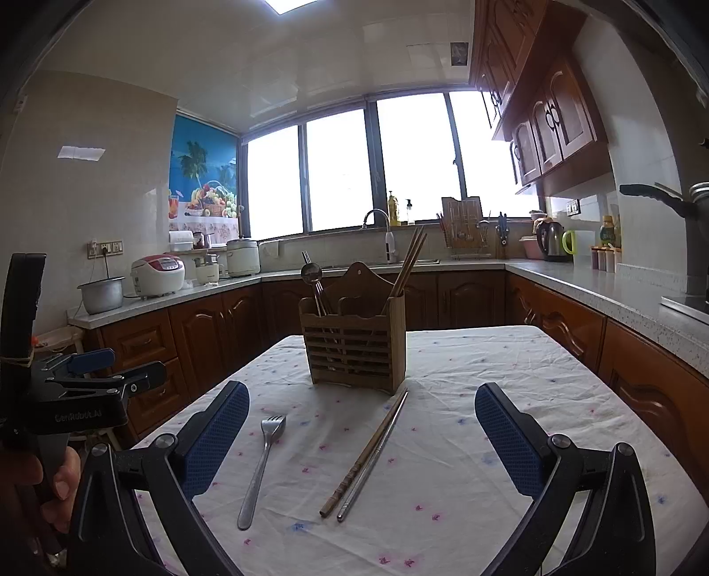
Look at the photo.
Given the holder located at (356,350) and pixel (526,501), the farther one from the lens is the holder located at (356,350).
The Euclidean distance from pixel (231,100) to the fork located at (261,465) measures 232.6 centimetres.
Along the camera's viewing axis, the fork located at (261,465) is 22.9 centimetres out.
